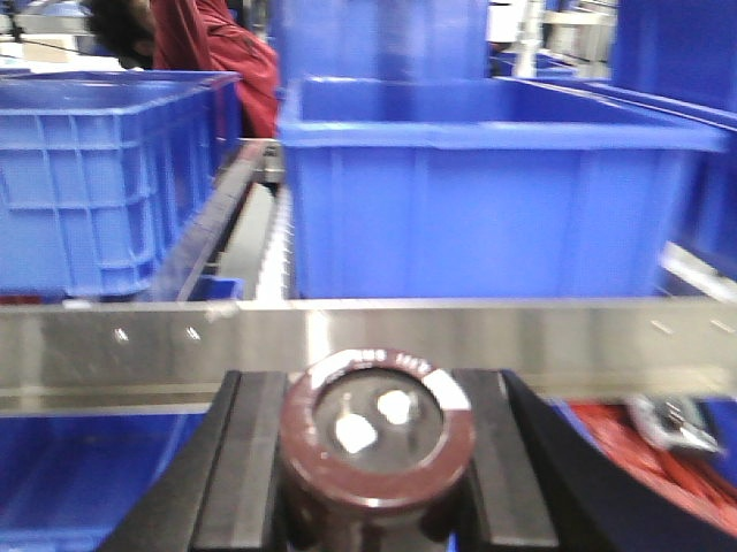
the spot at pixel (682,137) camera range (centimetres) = 47
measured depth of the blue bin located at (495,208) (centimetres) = 49
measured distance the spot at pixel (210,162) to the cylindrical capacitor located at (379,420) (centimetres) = 77
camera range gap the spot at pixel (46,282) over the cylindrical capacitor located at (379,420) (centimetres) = 41
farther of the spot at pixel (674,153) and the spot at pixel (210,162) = spot at pixel (210,162)
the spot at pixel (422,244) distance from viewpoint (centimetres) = 50
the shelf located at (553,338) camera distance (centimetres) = 51
